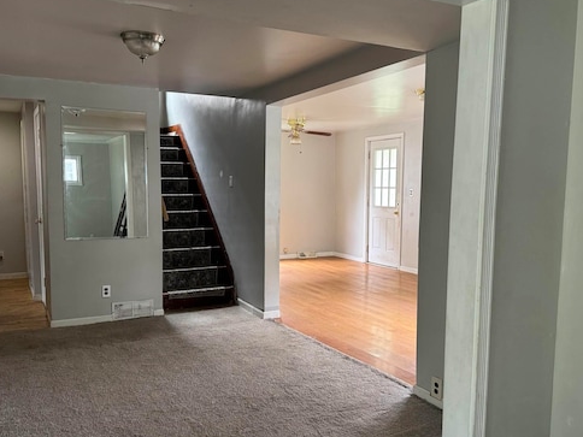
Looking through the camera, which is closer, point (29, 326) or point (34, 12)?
point (34, 12)

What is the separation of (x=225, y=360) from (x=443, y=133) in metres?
2.06

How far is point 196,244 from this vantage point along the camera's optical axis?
573 cm

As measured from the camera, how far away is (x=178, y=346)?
155 inches

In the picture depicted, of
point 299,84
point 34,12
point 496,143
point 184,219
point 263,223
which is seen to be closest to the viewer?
point 496,143

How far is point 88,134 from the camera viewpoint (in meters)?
4.57

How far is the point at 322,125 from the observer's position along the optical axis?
8.16m

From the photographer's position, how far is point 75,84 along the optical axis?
4471 mm

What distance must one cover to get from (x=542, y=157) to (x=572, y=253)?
0.41 metres

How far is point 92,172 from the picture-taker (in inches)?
182

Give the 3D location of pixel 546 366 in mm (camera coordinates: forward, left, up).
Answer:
(2206, -1063, -619)

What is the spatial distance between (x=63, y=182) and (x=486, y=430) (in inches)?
150

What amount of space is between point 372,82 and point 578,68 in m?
2.66

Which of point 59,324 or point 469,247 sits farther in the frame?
point 59,324

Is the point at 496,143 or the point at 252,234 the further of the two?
the point at 252,234

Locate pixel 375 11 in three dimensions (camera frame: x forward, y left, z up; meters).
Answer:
(2.27, -0.35, 0.87)

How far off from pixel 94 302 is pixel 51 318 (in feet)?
1.21

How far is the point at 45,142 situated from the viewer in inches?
174

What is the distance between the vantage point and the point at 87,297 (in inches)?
180

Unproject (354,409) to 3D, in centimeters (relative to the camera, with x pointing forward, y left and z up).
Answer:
(284, -34, -104)

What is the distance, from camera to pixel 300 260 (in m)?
8.75

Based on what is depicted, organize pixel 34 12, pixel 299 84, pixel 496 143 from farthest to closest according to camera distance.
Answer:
pixel 299 84 > pixel 34 12 > pixel 496 143

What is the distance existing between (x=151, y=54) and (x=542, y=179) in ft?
7.18
